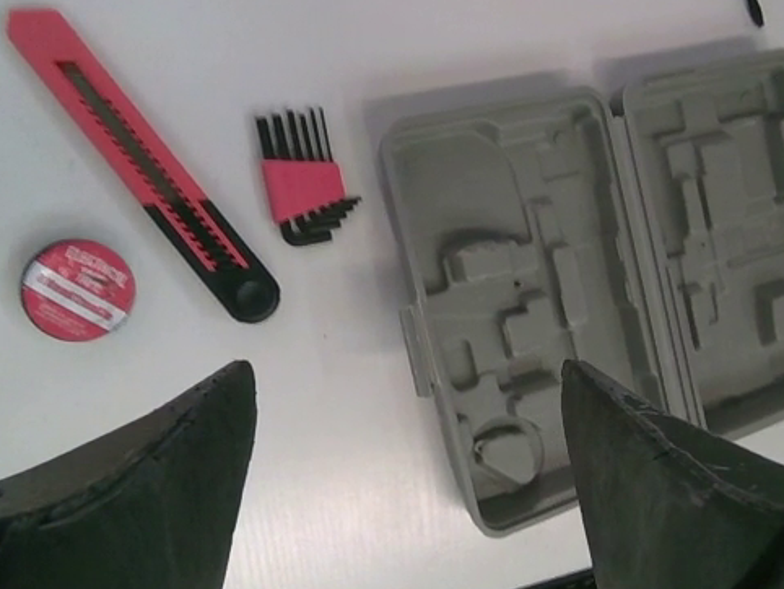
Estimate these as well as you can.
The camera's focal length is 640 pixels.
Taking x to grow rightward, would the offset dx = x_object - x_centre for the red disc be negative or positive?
negative
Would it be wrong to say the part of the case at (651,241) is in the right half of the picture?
no
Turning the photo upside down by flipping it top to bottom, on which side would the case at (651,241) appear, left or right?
right
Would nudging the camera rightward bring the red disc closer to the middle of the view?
no
